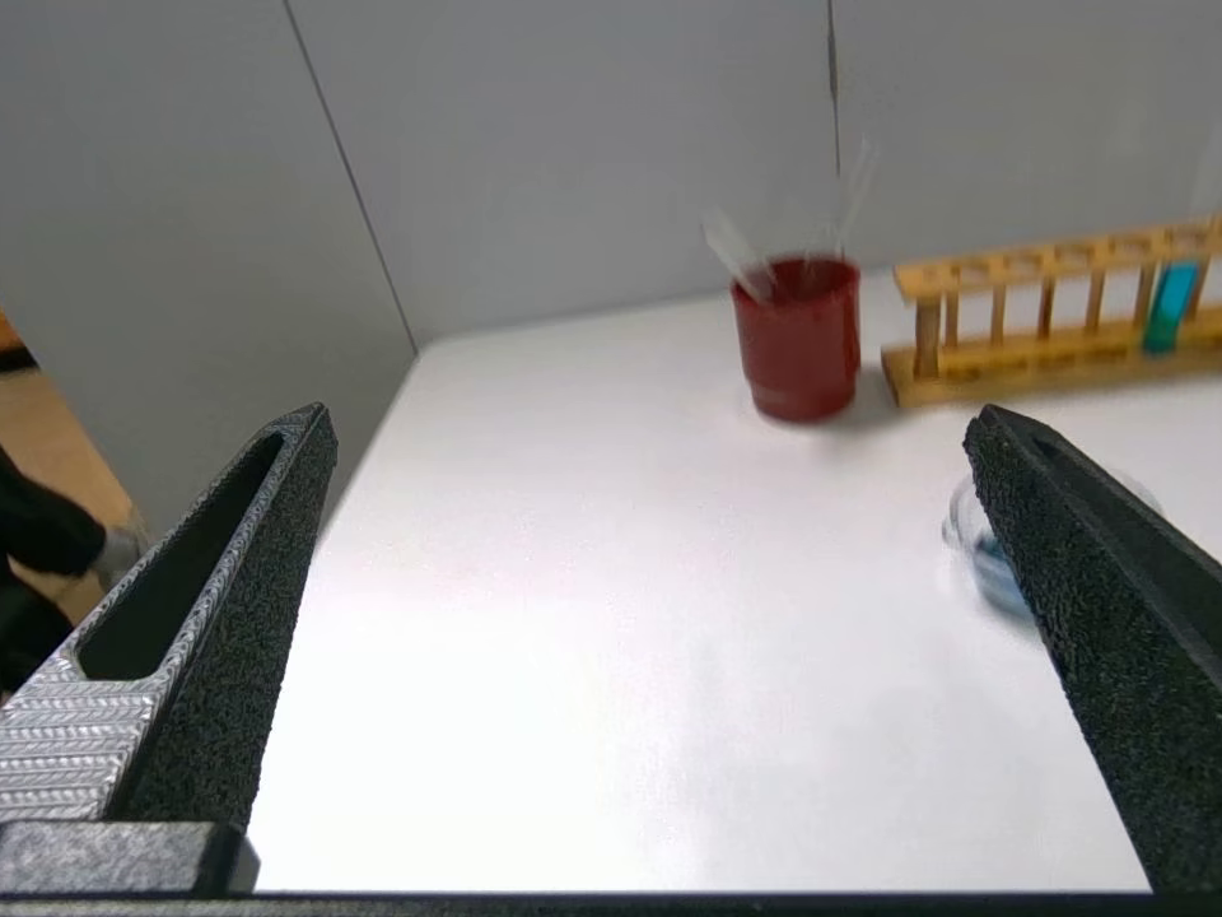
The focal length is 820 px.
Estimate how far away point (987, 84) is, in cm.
61.6
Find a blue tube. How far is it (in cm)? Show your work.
Location: (1181, 271)
Edge pixels: (1154, 353), (1184, 262)
Size in pixels = √((1184 - 1154)² + (353 - 262)²) = 96 px
True size ≈ 5.8 cm
Distance = focal length × true size / size in pixels = 820 × 5.8 / 96 = 49.5 cm
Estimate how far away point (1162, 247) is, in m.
0.456
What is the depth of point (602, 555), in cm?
48.5
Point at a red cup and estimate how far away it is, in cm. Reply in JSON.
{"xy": [796, 329], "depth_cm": 50.6}
